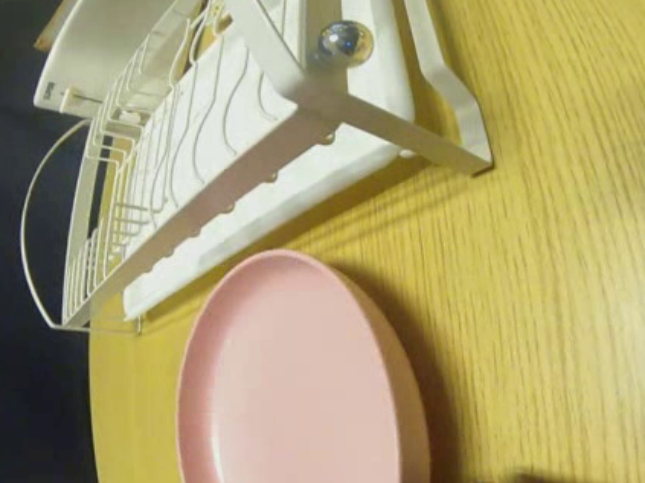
> So how far away from us is point (464, 188) in this picture? Use a full sentence.
In this image, the depth of point (464, 188) is roughly 19.5 centimeters.
> How much distance lies between point (182, 450) and point (532, 102), point to point? Tell me briefly.
The distance separating point (182, 450) and point (532, 102) is roughly 29.3 centimeters.
> What's the distance from my viewpoint to point (264, 442)? Use a full sentence.
From where the picture was taken, point (264, 442) is about 24.9 centimeters away.
> Can you tell how far point (273, 284) is from the camera? Use a full sentence.
The distance from the camera to point (273, 284) comes out to 25.1 centimeters.
> Tell me: point (432, 29) or point (182, 450), which is nearer the camera? Use a full sentence.
Out of point (432, 29) and point (182, 450), closest to the camera is point (432, 29).
> Looking at this photo, what's the depth of point (439, 439)? Tell me briefly.
The camera depth at point (439, 439) is 17.7 centimeters.
